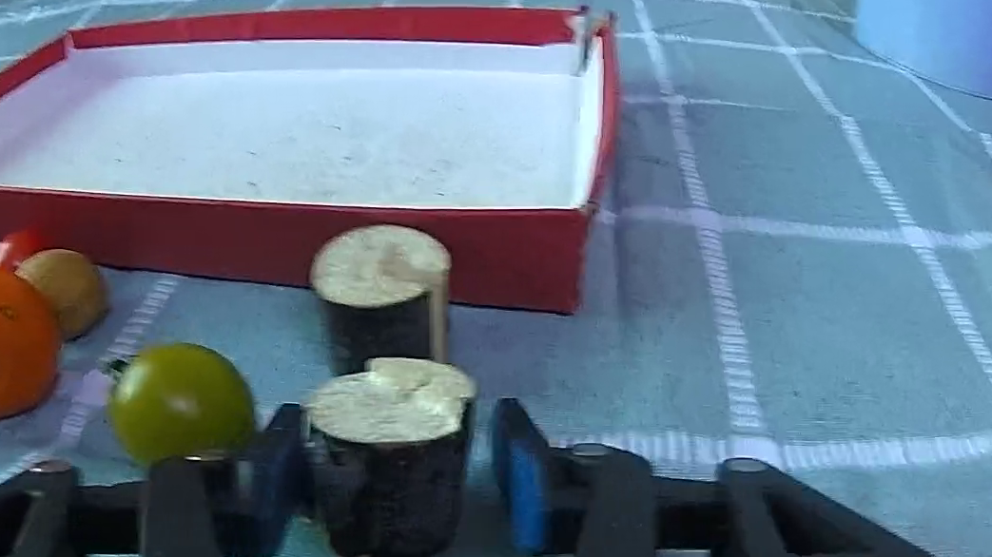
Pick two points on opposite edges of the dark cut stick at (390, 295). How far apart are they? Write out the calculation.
Real size ~ 3.0 cm
Edge pixels: (323, 305), (447, 288)
Size in pixels = sqrt((447 - 323)**2 + (305 - 288)**2) = 125 px
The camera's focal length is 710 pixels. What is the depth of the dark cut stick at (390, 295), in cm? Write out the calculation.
Depth = focal length * real size / size in pixels = 710 * 3.0 / 125 = 17.0 cm
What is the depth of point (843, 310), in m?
0.192
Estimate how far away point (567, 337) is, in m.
0.195
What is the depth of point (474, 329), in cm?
20.2
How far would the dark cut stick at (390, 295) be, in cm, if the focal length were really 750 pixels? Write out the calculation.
Depth = focal length * real size / size in pixels = 750 * 3.0 / 125 = 18.0 cm
